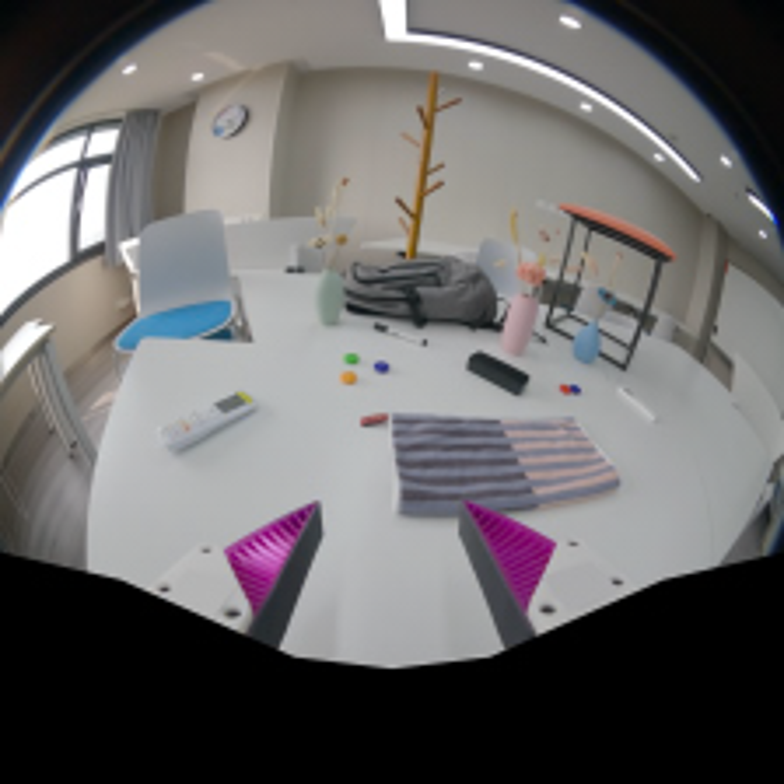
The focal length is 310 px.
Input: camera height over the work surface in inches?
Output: 11.9 in
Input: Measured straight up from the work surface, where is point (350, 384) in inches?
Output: 0.0 in
